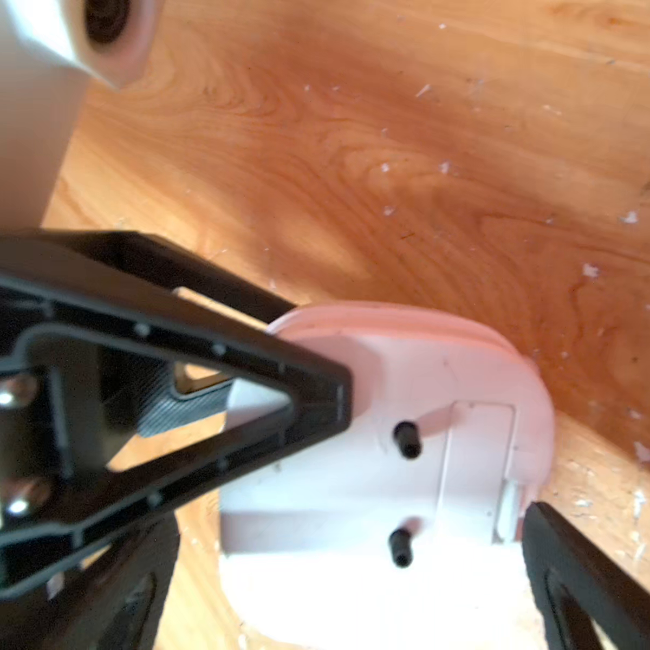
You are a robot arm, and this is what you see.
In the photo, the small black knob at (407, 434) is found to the right of the gripper.
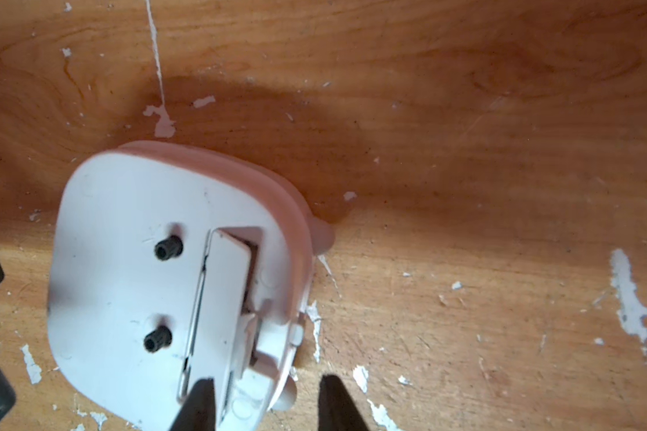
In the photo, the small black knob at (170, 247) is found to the left of the gripper.
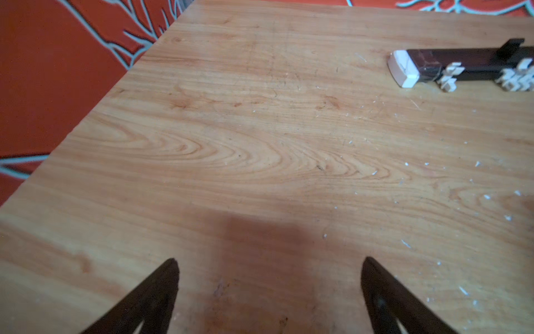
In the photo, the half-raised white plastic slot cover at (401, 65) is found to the right of the gripper.
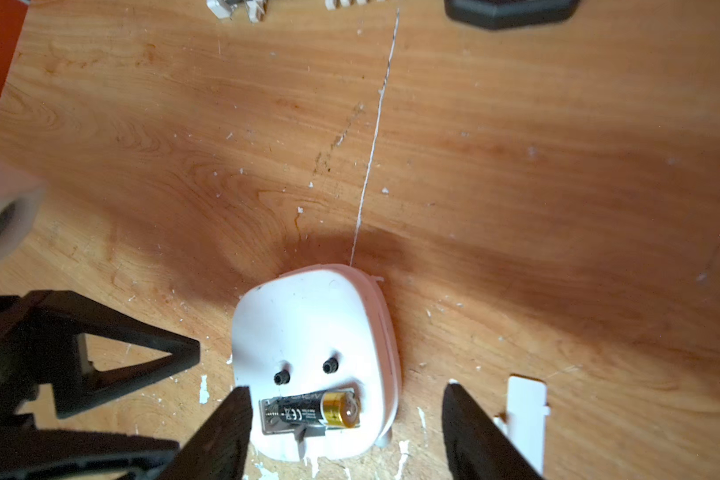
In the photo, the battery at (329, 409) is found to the left of the gripper.
